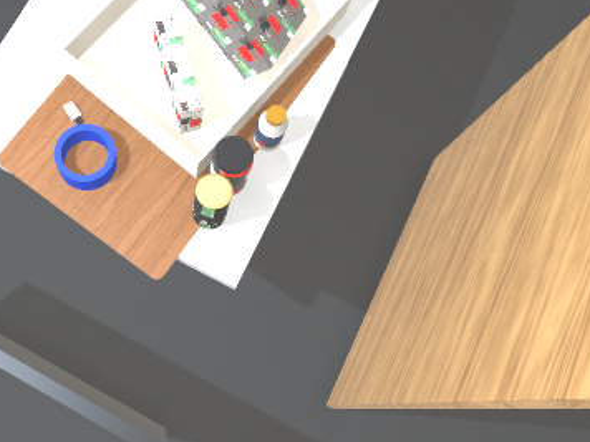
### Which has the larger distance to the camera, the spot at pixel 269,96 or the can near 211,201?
The spot at pixel 269,96.

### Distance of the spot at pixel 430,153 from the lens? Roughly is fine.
Roughly 2.2 meters.

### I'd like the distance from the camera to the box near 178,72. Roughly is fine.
Roughly 1.1 meters.

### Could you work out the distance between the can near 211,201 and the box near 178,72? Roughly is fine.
Roughly 0.2 meters.

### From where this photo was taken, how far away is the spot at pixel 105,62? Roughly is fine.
Roughly 1.2 meters.

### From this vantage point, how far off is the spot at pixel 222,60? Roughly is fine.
Roughly 1.2 meters.

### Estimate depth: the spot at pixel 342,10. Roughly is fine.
Roughly 1.3 meters.

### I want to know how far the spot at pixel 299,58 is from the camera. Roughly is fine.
Roughly 1.2 meters.

